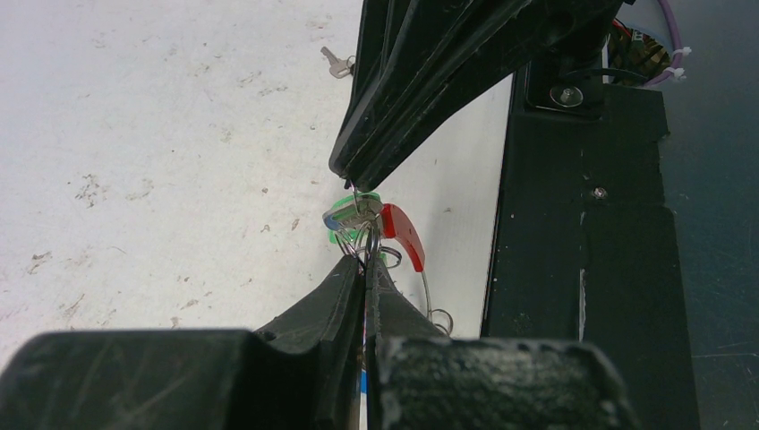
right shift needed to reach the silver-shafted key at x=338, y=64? no
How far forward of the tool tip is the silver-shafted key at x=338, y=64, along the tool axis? 299 mm
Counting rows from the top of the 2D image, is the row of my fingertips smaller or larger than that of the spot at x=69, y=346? smaller
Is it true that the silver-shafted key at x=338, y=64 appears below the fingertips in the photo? no
